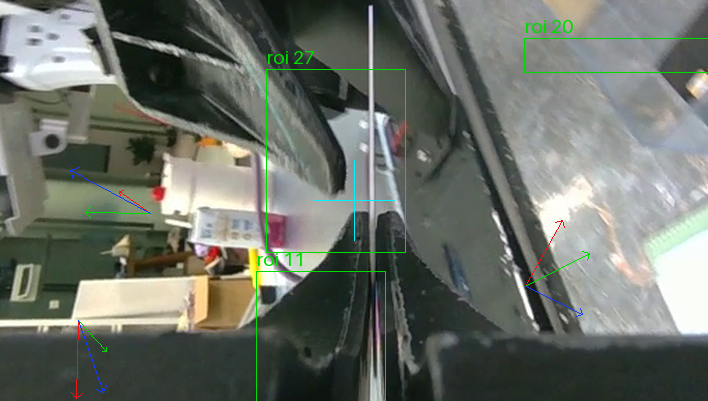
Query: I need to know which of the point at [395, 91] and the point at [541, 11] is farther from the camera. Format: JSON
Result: {"estimate": "point at [541, 11]"}
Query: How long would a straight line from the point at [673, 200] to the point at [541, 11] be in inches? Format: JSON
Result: {"estimate_in": 6.5}
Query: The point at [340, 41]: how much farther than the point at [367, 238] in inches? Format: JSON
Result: {"estimate_in": 2.1}
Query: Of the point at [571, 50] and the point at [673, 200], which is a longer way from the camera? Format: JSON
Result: {"estimate": "point at [571, 50]"}
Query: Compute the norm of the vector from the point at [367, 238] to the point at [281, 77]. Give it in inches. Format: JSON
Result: {"estimate_in": 1.7}
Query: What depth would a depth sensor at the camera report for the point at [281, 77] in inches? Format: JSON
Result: {"estimate_in": 5.4}
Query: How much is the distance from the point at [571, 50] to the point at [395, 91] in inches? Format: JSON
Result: {"estimate_in": 9.5}
